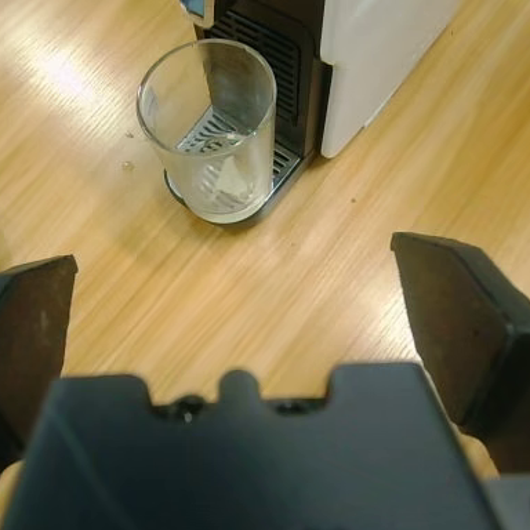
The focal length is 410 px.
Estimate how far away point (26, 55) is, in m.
0.377
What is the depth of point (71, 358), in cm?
29.1
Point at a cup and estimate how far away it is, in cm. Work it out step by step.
Location: (211, 173)
Endpoints: (206, 40), (206, 218)
Span in pixels = 218 − 40 = 178 px
Physical span ≈ 10.4 cm
Depth = focal length × physical span ÷ span in pixels = 410 × 10.4 ÷ 178 = 24.0 cm
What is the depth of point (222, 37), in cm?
23.6
